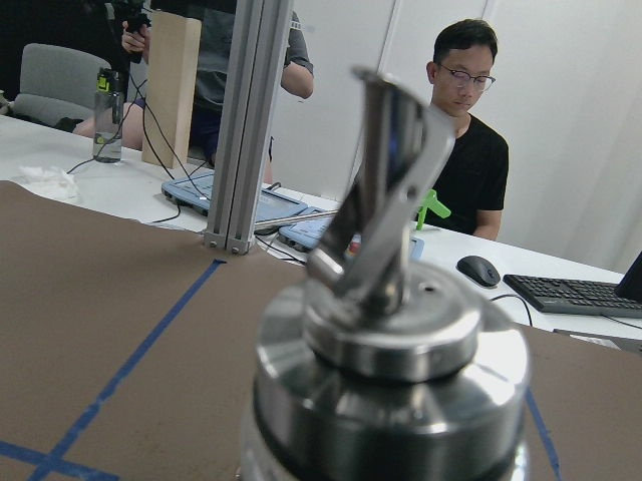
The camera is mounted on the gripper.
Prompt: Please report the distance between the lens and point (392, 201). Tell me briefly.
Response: 16.2 centimeters or so.

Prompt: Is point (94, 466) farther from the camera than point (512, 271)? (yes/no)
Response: No.

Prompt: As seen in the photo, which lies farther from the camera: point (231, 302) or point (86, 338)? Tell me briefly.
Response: Looks like point (231, 302).

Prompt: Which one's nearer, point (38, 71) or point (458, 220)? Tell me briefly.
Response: Point (458, 220) is in front.

